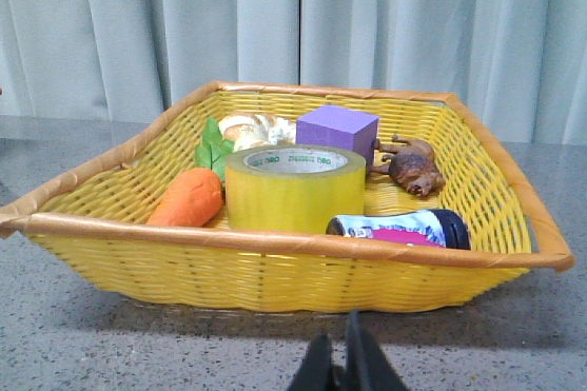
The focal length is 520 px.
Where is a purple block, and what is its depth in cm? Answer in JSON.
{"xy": [336, 131], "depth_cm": 46.4}
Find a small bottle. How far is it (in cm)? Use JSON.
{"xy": [400, 229], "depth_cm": 29.8}
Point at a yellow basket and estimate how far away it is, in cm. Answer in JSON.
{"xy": [286, 275], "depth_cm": 26.5}
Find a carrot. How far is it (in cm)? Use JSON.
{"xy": [188, 198], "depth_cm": 37.6}
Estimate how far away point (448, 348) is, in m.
0.283
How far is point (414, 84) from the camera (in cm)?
72.0
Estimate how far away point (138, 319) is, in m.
0.297
